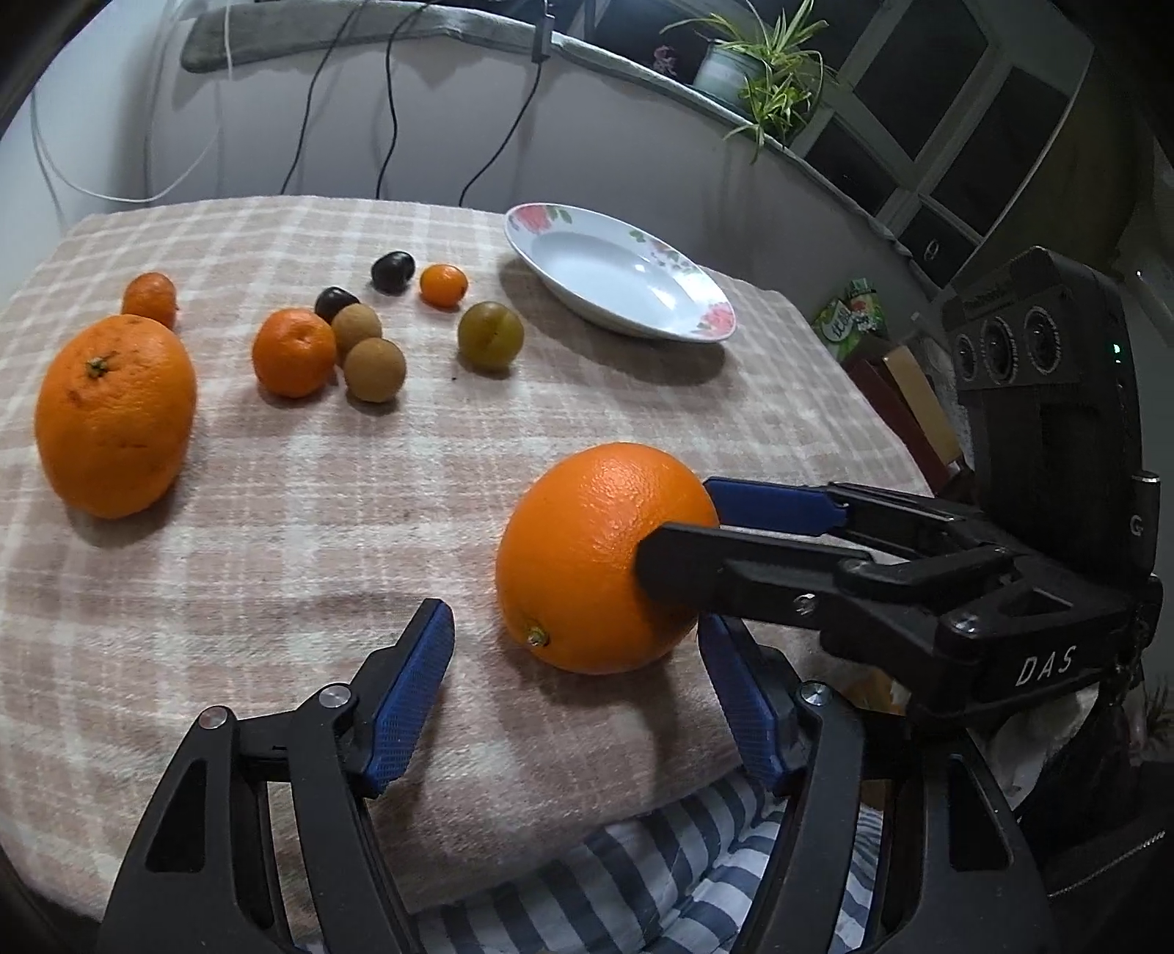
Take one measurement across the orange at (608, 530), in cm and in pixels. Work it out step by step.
Real span ≈ 6.2 cm
Edge pixels: (576, 671), (629, 443)
Span in pixels = √((629 − 576)² + (671 − 443)²) = 234 px
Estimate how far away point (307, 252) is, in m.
0.218
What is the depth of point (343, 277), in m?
0.216
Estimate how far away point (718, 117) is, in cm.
42.9
